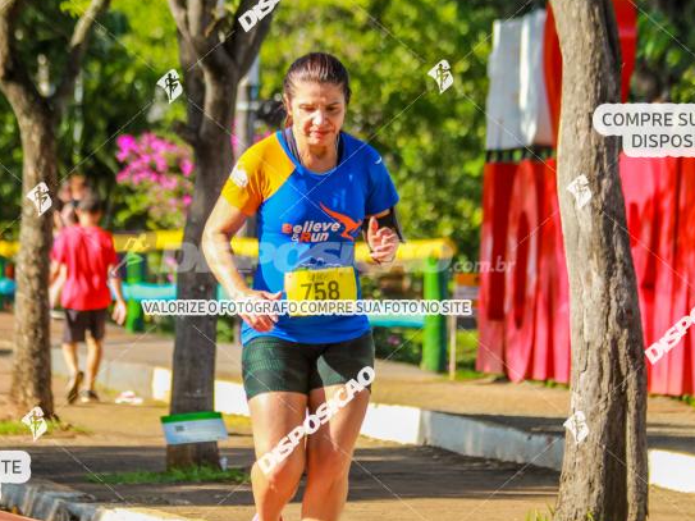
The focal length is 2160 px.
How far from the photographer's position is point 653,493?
43.8ft

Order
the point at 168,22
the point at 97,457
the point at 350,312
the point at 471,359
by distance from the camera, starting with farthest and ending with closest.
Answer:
the point at 168,22
the point at 471,359
the point at 97,457
the point at 350,312

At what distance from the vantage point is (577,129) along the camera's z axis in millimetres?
10086

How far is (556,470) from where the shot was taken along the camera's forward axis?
48.3ft

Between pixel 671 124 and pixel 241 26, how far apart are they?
2982 millimetres

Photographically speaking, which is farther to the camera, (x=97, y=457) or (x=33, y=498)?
(x=97, y=457)

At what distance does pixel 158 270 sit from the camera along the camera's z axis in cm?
3252

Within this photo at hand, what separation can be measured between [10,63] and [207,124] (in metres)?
4.36

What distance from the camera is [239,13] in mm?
13525

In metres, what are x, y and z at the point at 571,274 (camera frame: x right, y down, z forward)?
(1.06, 0.07, 10.22)

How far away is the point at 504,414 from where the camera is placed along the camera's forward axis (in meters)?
17.4

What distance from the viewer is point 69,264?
63.7 feet

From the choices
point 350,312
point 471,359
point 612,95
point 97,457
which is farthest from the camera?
point 471,359

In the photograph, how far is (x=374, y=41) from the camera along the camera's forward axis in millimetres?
39208

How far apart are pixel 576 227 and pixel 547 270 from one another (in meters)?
10.7

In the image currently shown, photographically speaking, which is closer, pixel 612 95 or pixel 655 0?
pixel 612 95

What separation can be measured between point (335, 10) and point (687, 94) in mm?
16552

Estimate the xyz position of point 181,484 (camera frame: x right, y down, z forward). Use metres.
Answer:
(-1.01, 1.37, 13.15)

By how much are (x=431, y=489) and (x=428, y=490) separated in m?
0.09

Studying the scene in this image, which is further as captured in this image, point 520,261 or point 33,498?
point 520,261

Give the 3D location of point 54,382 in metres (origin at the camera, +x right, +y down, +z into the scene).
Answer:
(-3.14, 1.30, 23.13)

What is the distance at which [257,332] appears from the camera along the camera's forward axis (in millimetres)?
8078

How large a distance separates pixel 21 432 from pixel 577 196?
7671 millimetres
